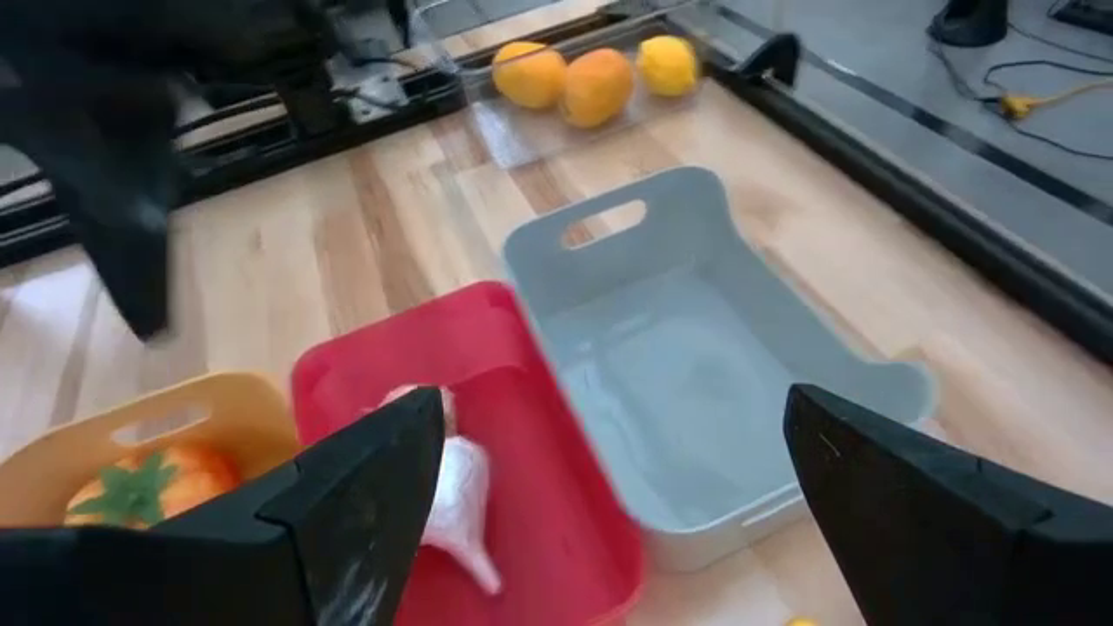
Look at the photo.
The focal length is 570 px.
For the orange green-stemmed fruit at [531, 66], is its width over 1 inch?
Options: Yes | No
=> Yes
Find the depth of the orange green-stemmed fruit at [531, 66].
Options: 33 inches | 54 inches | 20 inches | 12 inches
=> 20 inches
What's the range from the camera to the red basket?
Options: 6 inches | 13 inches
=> 13 inches
